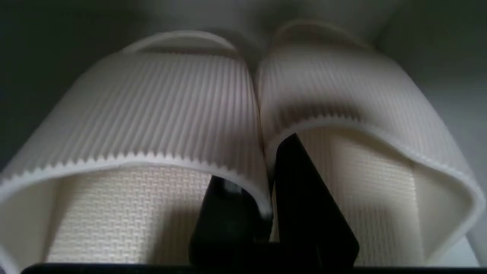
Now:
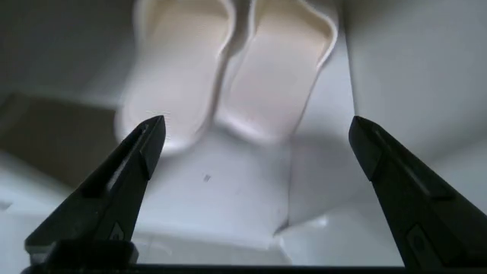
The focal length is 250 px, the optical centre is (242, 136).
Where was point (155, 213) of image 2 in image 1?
out of view
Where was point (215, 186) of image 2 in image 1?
out of view
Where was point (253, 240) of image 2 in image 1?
out of view
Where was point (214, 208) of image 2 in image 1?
out of view
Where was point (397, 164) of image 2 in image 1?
on the gripper
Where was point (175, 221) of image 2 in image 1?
out of view
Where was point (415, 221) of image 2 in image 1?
on the gripper
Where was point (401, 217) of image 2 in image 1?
on the gripper
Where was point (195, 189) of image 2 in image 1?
out of view
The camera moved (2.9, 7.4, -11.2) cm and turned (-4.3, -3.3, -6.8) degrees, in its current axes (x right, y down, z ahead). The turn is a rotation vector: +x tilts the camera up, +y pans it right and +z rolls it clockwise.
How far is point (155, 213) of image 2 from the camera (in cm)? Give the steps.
In image 1: out of view, so can't triangulate
Depth by eye ≈ 35.0 cm
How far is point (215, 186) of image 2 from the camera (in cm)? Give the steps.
In image 1: out of view, so can't triangulate
Depth by eye ≈ 37.7 cm
